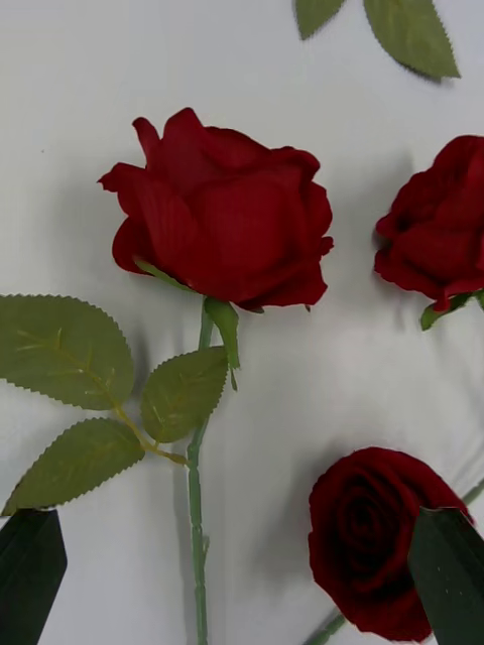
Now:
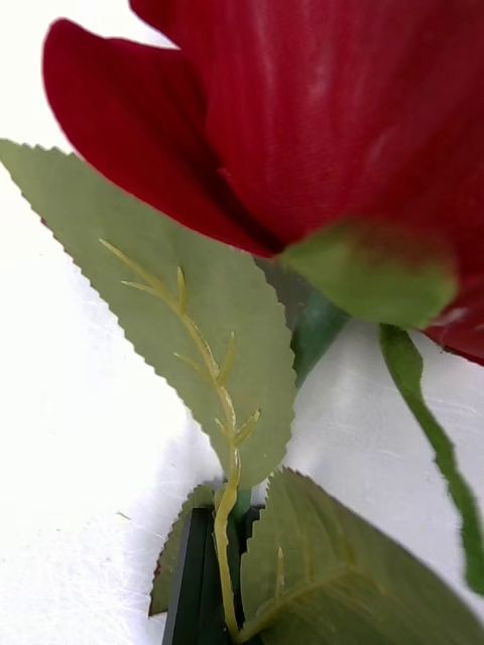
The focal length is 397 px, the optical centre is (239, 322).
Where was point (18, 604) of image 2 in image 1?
out of view
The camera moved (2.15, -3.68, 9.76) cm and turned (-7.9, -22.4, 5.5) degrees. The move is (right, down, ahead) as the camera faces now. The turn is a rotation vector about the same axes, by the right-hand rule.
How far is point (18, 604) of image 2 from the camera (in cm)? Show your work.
Same point in image 1: out of view, so can't triangulate
Estimated depth ≈ 10.9 cm
